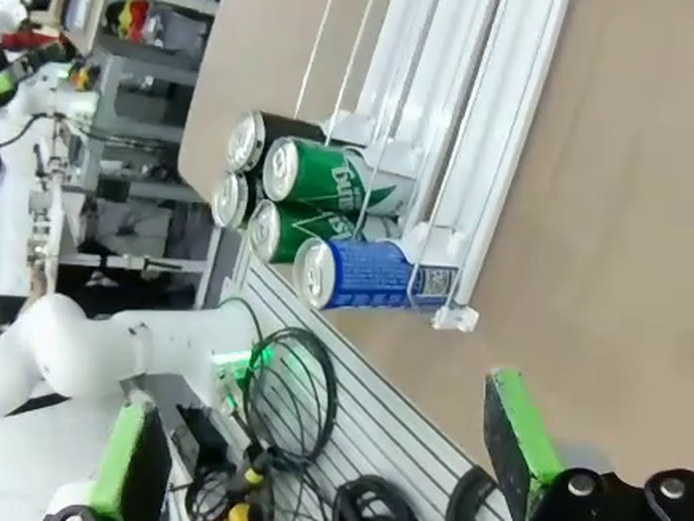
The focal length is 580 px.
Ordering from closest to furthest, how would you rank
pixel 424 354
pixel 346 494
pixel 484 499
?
pixel 424 354 → pixel 484 499 → pixel 346 494

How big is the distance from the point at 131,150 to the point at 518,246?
2.768 m

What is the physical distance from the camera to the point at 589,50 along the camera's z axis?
1.296 feet

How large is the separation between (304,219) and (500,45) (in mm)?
223

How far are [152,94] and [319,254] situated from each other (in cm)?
282.1

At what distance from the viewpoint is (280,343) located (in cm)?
97.3

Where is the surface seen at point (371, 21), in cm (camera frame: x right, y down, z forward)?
(2.6, -26.5, 60.4)

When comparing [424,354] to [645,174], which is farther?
[424,354]

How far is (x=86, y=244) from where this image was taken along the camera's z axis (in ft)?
10.305

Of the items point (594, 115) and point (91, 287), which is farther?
point (91, 287)

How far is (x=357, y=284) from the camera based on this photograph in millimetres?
410

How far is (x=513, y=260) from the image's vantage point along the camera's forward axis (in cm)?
44.8

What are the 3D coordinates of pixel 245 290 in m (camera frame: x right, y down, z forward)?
(-0.190, 0.057, 1.077)

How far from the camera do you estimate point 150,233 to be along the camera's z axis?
3470 mm

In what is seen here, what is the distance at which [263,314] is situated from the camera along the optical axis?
3.371ft

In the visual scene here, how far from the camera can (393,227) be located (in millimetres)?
537

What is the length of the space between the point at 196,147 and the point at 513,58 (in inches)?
25.98

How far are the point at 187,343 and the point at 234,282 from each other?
0.192 m

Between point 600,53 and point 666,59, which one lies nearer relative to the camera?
point 666,59

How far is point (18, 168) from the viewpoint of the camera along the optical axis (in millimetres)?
2636

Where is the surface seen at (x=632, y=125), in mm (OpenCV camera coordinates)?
(203, -95, 368)

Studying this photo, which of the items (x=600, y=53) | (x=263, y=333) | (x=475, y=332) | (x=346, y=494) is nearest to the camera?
(x=600, y=53)

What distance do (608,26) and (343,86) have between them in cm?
32.3
